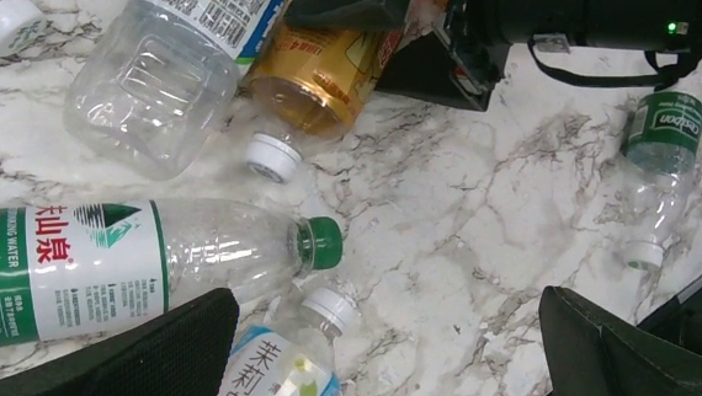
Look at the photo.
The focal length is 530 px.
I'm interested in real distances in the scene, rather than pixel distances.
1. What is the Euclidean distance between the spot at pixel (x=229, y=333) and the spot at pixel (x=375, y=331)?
Looks like 235 millimeters.
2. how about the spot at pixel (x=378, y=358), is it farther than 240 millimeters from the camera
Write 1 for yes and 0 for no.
1
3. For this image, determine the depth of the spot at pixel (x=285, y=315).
It's 345 millimeters away.
